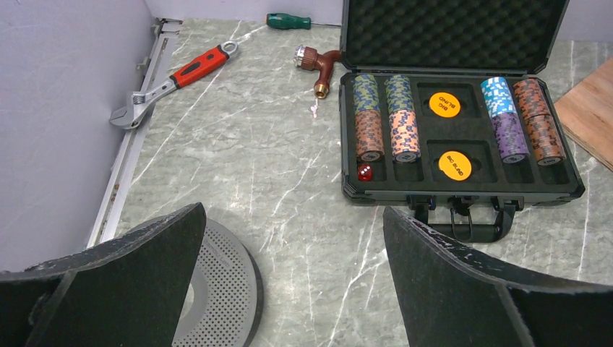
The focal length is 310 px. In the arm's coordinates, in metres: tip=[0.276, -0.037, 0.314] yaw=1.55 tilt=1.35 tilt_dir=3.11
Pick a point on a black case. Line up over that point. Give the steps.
Black case: at (535, 194)
Where the gripper would land: (292, 287)
Gap right in the image ~ 0.329 m
Gap up in the image ~ 0.118 m
Image right, in the arm's axes = (cos(yaw), sin(yaw)) = (cos(1.55), sin(1.55)) = (0.021, 1.000)
Image up, in the arm's axes = (-sin(yaw), cos(yaw)) = (-1.000, 0.021)
Move = gap right * image right + gap up * image up = 0.329 * (0.021, 1.000) + 0.118 * (-1.000, 0.021) = (-0.111, 0.331) m
Goal = tip + move = (0.276, -0.037) + (-0.111, 0.331) = (0.165, 0.294) m
Distance to move = sqrt((-0.111)**2 + 0.331**2) = 0.349 m
Lined up to begin with (within 0.02 m)? 0.349 >= 0.02, so no
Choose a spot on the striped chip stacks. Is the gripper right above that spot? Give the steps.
Striped chip stacks: at (405, 123)
Where the gripper would land: (292, 287)
Gap right in the image ~ 0.154 m
Gap up in the image ~ 0.215 m
Image right, in the arm's axes = (cos(yaw), sin(yaw)) = (cos(1.55), sin(1.55)) = (0.021, 1.000)
Image up, in the arm's axes = (-sin(yaw), cos(yaw)) = (-1.000, 0.021)
Move = gap right * image right + gap up * image up = 0.154 * (0.021, 1.000) + 0.215 * (-1.000, 0.021) = (-0.212, 0.159) m
Goal = tip + move = (0.276, -0.037) + (-0.212, 0.159) = (0.064, 0.122) m
Distance to move = sqrt((-0.212)**2 + 0.159**2) = 0.265 m
Lined up (within 0.02 m)? 0.265 >= 0.02, so no
